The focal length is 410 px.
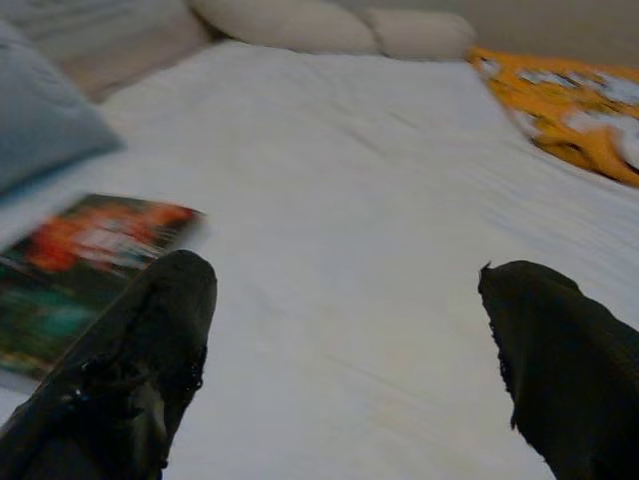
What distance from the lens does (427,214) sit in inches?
19.02

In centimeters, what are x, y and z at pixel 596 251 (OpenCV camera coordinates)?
(30.7, 1.6, 44.7)

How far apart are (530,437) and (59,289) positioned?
355 mm

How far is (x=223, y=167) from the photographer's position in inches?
21.13

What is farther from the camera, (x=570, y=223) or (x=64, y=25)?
(x=64, y=25)

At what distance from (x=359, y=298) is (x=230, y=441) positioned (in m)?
0.160

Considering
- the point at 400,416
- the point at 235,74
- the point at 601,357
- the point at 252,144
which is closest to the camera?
the point at 601,357

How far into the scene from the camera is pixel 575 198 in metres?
0.538

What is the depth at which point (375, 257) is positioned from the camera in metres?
0.412

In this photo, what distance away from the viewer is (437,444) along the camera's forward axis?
26.6 cm

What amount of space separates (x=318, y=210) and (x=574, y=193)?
35.7cm

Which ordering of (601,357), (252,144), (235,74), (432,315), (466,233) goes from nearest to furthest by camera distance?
(601,357) < (432,315) < (466,233) < (252,144) < (235,74)

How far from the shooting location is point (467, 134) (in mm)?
691

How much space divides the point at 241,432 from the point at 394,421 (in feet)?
0.338

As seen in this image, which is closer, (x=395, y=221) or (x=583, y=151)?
(x=395, y=221)

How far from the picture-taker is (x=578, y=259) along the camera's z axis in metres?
0.434

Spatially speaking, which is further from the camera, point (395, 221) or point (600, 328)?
point (395, 221)

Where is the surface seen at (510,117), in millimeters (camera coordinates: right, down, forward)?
(363, -226, 767)

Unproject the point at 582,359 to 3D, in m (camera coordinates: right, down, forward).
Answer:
(0.044, 0.020, 0.067)

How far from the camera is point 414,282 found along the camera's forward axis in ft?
1.269

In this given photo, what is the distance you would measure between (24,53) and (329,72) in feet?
2.006

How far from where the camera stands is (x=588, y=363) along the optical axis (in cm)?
6.6
